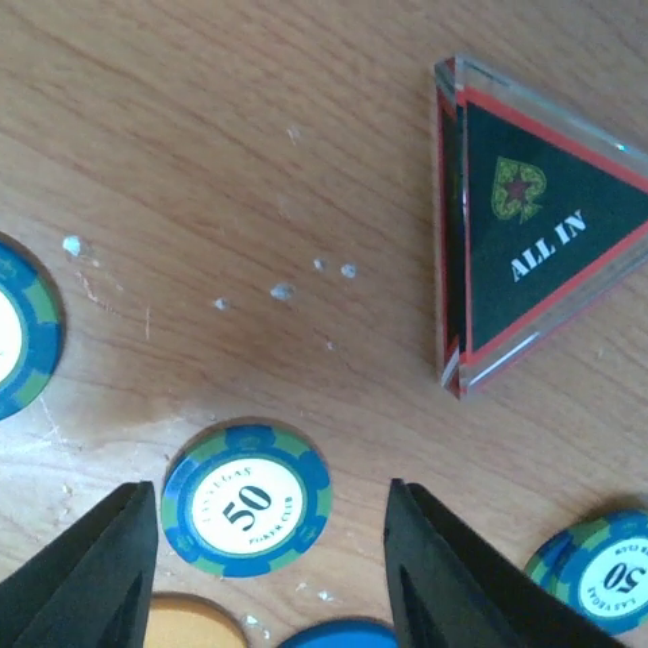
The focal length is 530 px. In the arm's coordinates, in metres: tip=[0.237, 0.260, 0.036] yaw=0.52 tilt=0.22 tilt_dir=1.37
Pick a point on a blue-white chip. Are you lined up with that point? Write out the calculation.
Blue-white chip: pixel (246, 500)
Going straight down, the gripper lands at: (254, 444)
Offset right in the picture: about -0.002 m
Offset up in the picture: about -0.014 m
Picture right, in the arm's axes = (cos(yaw), sin(yaw)) = (cos(0.52), sin(0.52)) = (0.868, 0.497)
Picture up, in the arm's axes = (-sin(yaw), cos(yaw)) = (-0.497, 0.868)
Move = offset right * picture right + offset up * picture up = -0.002 * (0.868, 0.497) + (-0.014) * (-0.497, 0.868) = (0.005, -0.013) m
New position = tip + move = (0.237, 0.260) + (0.005, -0.013) = (0.242, 0.247) m
Distance to move = sqrt(0.005^2 + (-0.013)^2) = 0.014 m
Lined up (within 0.02 m)? 0.014 < 0.02, so yes
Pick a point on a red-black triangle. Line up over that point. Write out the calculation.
Red-black triangle: pixel (547, 262)
Going straight down, the gripper lands at: (254, 444)
Offset right in the picture: about 0.064 m
Offset up in the picture: about 0.041 m
Picture right, in the arm's axes = (cos(yaw), sin(yaw)) = (cos(0.52), sin(0.52)) = (0.868, 0.497)
Picture up, in the arm's axes = (-sin(yaw), cos(yaw)) = (-0.497, 0.868)
Move = offset right * picture right + offset up * picture up = 0.064 * (0.868, 0.497) + 0.041 * (-0.497, 0.868) = (0.035, 0.067) m
New position = tip + move = (0.237, 0.260) + (0.035, 0.067) = (0.272, 0.327) m
Distance to move = sqrt(0.035^2 + 0.067^2) = 0.076 m
Lined up to begin with (within 0.02 m)? 0.076 >= 0.02, so no
